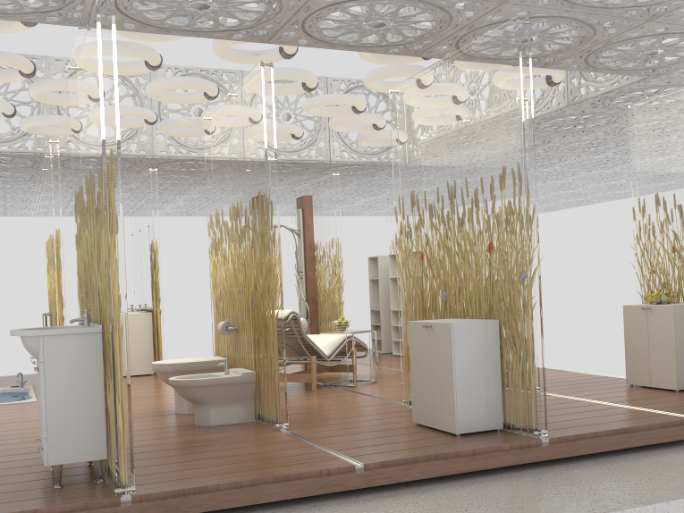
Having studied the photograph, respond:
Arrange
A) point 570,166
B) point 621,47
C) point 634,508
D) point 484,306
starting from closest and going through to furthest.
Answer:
point 634,508, point 484,306, point 621,47, point 570,166

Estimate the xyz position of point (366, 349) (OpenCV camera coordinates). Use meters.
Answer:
(0.27, 1.04, 8.84)

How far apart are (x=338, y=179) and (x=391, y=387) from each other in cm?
411

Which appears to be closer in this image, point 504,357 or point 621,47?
point 504,357

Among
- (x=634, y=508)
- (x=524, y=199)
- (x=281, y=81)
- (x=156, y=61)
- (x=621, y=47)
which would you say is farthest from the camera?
(x=281, y=81)

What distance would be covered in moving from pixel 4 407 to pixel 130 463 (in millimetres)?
4197

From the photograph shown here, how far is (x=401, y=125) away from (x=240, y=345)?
2.18m

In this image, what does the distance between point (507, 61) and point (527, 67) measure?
14cm

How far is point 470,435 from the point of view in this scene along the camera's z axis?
5020 mm

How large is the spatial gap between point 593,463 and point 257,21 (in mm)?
3588

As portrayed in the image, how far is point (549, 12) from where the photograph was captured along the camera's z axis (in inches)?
214

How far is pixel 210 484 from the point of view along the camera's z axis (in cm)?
400

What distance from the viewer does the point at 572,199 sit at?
58.0ft

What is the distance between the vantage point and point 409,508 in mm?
3983

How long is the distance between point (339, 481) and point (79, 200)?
249 centimetres

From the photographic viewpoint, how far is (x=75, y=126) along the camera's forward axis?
5.21m

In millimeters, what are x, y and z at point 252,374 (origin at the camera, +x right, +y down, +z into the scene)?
(-671, 884, 5932)

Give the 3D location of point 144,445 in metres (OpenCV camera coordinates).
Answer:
(-1.30, 1.24, 5.18)

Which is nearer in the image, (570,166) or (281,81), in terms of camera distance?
(281,81)

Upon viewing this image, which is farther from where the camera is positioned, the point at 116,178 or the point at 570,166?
the point at 570,166

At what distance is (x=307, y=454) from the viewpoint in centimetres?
466

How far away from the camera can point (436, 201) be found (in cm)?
590

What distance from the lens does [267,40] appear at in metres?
5.81
